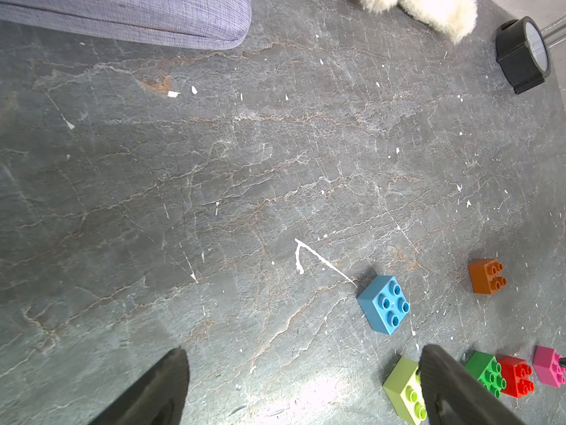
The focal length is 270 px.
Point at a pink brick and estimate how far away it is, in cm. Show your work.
Pixel: (549, 370)
Endpoints: (546, 384), (554, 349)
Apparent size = √((554 − 546)² + (384 − 349)²) = 36 px
Physical size ≈ 4.5 cm
Depth = focal length × physical size / apparent size = 270 × 4.5 / 36 = 33.8 cm
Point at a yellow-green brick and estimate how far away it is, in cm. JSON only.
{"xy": [402, 389], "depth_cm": 21.3}
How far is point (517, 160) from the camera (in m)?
0.439
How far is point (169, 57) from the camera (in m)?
0.178
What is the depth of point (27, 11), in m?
0.128
